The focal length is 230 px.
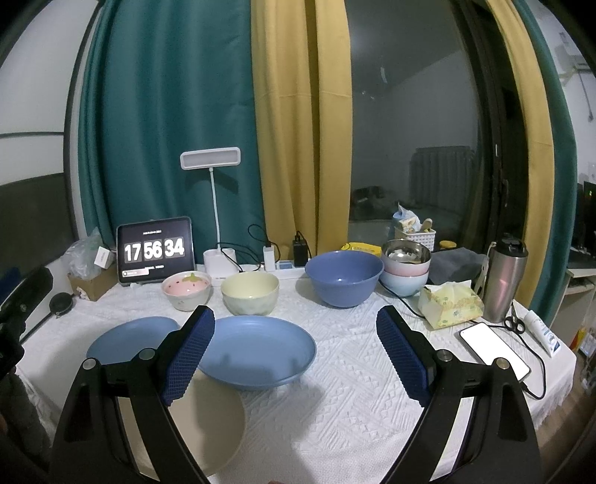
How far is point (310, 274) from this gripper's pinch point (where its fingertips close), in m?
0.342

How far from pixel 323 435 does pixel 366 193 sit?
0.839m

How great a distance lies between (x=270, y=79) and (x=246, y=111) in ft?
0.476

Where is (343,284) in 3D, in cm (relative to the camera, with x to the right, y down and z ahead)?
(8.5, 7.3, 39.6)

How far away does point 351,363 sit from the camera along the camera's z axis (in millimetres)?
311

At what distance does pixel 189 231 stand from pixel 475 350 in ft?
2.409

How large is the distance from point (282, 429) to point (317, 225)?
20.81 inches

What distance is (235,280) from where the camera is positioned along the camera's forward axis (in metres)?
0.483

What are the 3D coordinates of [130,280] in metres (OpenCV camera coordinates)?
(-0.468, 0.106, 0.526)

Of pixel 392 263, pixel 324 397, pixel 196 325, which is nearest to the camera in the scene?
pixel 196 325

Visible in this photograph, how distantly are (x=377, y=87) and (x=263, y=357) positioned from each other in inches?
38.91

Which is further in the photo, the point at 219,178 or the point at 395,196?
the point at 395,196

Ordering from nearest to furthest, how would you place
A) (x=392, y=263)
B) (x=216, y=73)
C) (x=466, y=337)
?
(x=466, y=337) < (x=392, y=263) < (x=216, y=73)

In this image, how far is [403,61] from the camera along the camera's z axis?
72.0 cm

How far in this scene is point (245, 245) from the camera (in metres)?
0.692

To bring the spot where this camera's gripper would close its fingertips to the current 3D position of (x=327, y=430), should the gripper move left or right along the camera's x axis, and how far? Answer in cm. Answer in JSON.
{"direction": "right", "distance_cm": 3.7}

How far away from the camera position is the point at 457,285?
0.356m

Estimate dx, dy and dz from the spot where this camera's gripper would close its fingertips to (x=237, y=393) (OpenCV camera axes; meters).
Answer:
(-0.081, 0.171, 0.131)

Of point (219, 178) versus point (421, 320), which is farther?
point (219, 178)

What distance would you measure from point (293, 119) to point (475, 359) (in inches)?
26.39

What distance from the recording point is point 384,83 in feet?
2.408

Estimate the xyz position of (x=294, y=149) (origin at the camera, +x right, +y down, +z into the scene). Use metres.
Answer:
(0.000, -0.253, 0.583)

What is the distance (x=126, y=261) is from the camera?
0.533m

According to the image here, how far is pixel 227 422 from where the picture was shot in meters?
0.212

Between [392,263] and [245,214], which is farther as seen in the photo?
[245,214]

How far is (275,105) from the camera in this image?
47.6 centimetres

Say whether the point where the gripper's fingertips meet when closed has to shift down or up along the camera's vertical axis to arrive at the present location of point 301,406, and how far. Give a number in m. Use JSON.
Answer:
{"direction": "down", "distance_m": 0.175}
